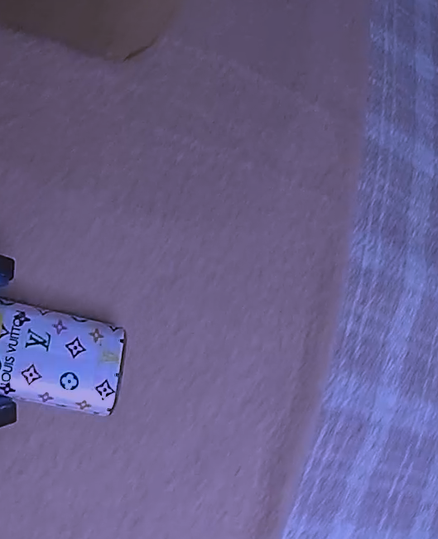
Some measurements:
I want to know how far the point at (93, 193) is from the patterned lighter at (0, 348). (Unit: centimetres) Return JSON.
{"value_cm": 4.9}
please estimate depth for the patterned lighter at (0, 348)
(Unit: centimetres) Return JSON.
{"value_cm": 10.5}
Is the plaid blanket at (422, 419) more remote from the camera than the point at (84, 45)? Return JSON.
{"value": true}
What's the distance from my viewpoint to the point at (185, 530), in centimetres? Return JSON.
{"value_cm": 13.0}
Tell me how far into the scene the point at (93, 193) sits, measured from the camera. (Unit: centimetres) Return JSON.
{"value_cm": 13.3}
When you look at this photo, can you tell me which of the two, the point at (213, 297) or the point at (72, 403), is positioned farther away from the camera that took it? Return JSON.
{"value": "point at (213, 297)"}
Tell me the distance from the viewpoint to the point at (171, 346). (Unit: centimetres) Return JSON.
{"value_cm": 13.6}
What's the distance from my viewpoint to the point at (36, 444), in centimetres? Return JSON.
{"value_cm": 11.7}
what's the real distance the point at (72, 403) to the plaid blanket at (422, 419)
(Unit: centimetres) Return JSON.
{"value_cm": 12.7}
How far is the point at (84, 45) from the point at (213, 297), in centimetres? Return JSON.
{"value_cm": 8.1}
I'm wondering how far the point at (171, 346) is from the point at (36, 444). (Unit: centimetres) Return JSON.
{"value_cm": 4.5}
